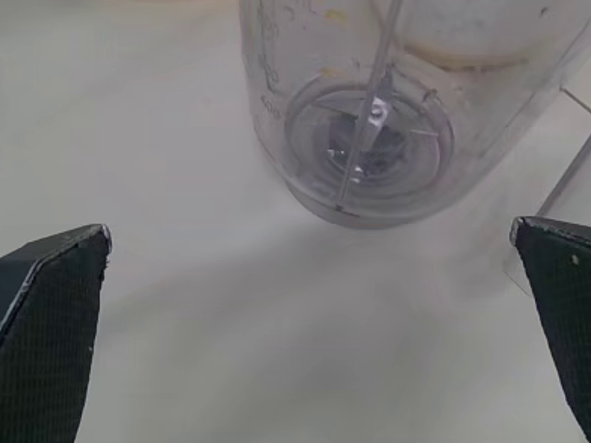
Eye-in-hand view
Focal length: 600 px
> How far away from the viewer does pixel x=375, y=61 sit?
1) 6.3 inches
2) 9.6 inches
1
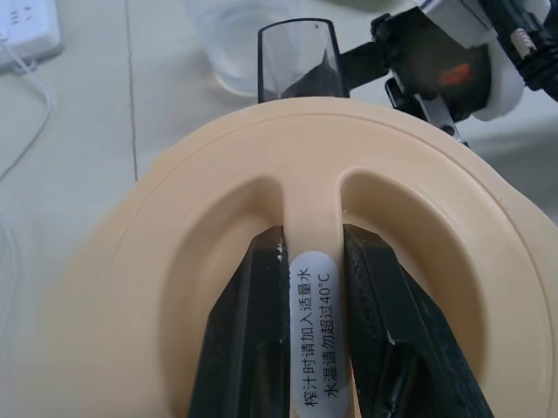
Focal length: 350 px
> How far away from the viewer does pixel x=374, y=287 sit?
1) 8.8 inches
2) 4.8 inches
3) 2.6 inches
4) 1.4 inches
3
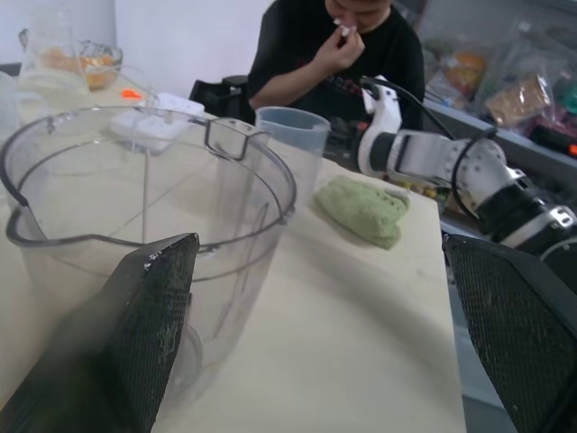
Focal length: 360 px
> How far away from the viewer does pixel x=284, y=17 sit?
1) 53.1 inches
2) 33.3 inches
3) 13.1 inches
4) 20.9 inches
2
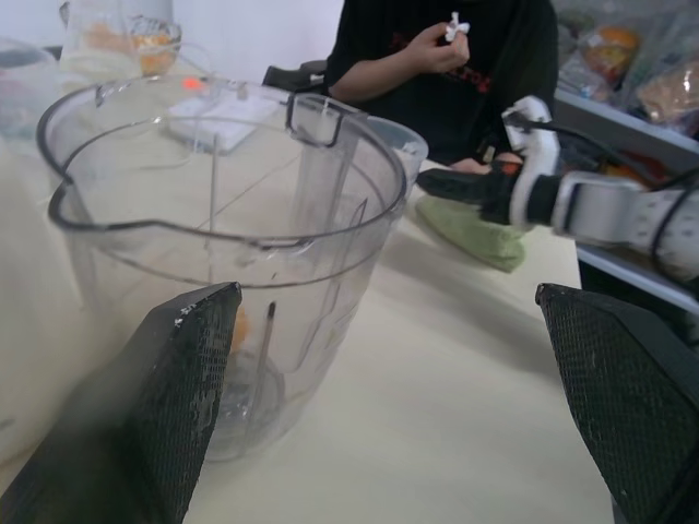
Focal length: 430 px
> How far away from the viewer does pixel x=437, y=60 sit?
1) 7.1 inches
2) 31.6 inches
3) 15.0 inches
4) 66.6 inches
2
